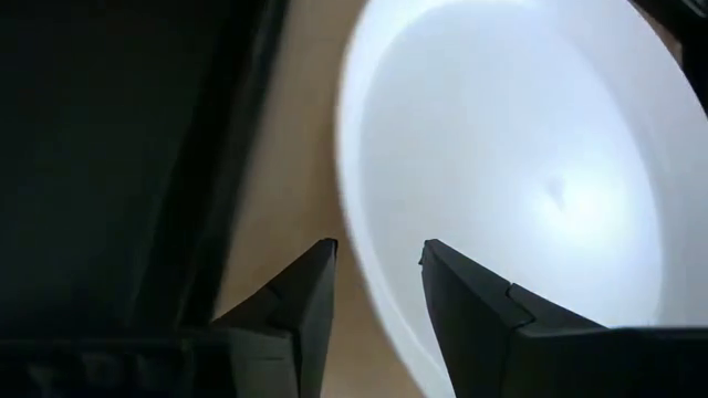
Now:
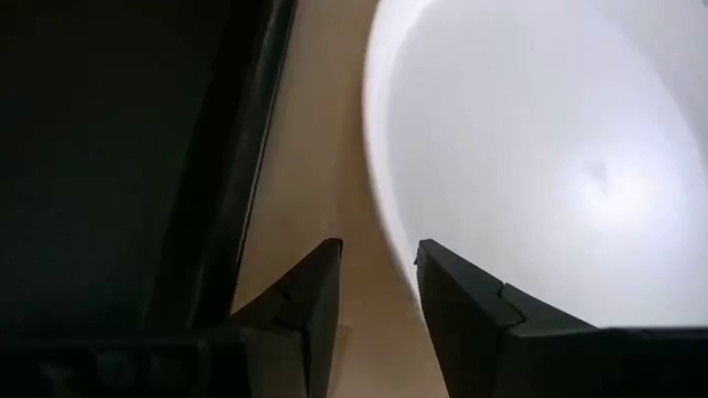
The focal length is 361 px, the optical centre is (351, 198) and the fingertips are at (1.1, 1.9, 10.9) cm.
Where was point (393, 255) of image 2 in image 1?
[358, 263]
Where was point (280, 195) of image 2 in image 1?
[259, 204]
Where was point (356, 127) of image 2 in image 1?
[327, 141]
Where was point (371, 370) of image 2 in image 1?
[343, 375]
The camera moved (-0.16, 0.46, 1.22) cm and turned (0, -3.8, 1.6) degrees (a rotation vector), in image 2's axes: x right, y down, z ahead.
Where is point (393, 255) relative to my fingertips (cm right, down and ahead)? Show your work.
In image 1: (358, 263)
Lens distortion: small
Corrected for the turn = (358, 263) rotated by (0, 3.8, -1.6) degrees = (384, 263)
Disparity in x = 384 - 393 = -9 px, too small to triangulate
Depth by eye ≈ 12.9 cm
Right of the camera = (x - centre x) * depth / focal length = (393 - 351) * 12.9 / 361 = 1.5 cm
Down from the camera = (y - centre y) * depth / focal length = (255 - 198) * 12.9 / 361 = 2.0 cm
From the fingertips = (right, down, depth) - fingertips = (1.5, 2.0, 12.9) - (1.1, 1.9, 10.9) = (0.4, 0.1, 2.0) cm
Between the fingers? no
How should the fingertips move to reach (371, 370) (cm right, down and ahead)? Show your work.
In image 1: (343, 375)
Lens distortion: small
Corrected for the turn = (343, 375) rotated by (0, 3.8, -1.6) degrees = (372, 375)
Disparity in y = 375 - 370 = 5 px, too small to triangulate
Depth by eye ≈ 11.8 cm
Right of the camera = (x - centre x) * depth / focal length = (371 - 351) * 11.8 / 361 = 0.7 cm
Down from the camera = (y - centre y) * depth / focal length = (370 - 198) * 11.8 / 361 = 5.6 cm
From the fingertips = (right, down, depth) - fingertips = (0.7, 5.6, 11.8) - (1.1, 1.9, 10.9) = (-0.4, 3.7, 0.9) cm
Between the fingers? no
